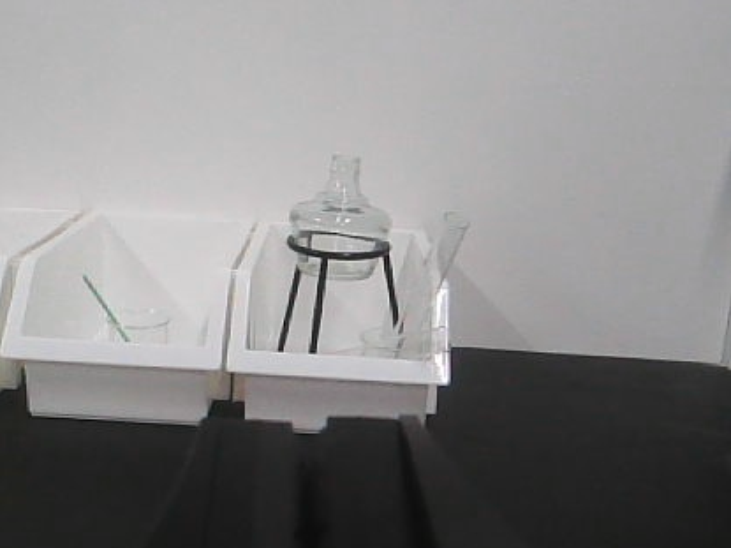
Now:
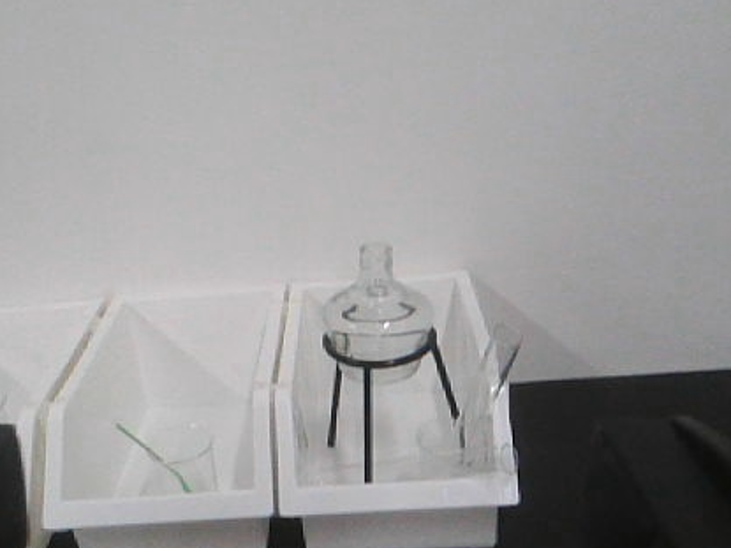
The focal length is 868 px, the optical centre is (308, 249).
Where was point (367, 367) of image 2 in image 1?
[324, 258]
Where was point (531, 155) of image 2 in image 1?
[493, 129]
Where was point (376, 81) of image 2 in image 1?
[364, 39]
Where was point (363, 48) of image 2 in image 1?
[357, 7]
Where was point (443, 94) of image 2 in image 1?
[422, 60]
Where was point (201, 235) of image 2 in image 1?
[184, 160]
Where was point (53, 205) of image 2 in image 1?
[52, 111]
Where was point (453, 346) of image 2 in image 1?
[403, 288]
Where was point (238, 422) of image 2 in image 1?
[191, 339]
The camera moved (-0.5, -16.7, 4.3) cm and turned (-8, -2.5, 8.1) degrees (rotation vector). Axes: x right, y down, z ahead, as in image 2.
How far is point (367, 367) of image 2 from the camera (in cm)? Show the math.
Match in image 1: (324, 258)
Lens distortion: small
With the camera's turn undone = (324, 258) rotated by (8, 2.5, -8.1) degrees = (355, 131)
Disparity in y = 131 - 367 = -236 px
Pixels from centre = 131 - 249 = -118 px
Depth = (focal length × move down - pixels from centre × move ahead) / disparity = (868 × (-16.7) - (-118) × 4.3) / (-236) = (-14495.6 - (-507.4)) / (-236) = -13988.2 / (-236) = 59.3 cm
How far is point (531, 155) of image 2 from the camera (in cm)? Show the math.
Match in image 1: (493, 129)
Lens distortion: small
With the camera's turn undone = (493, 129) rotated by (8, 2.5, -8.1) degrees = (511, -28)
Disparity in y = -28 - 155 = -183 px
Pixels from centre = -28 - 249 = -277 px
Depth = (focal length × move down - pixels from centre × move ahead) / disparity = (868 × (-16.7) - (-277) × 4.3) / (-183) = (-14495.6 - (-1191.1)) / (-183) = -13304.5 / (-183) = 72.7 cm
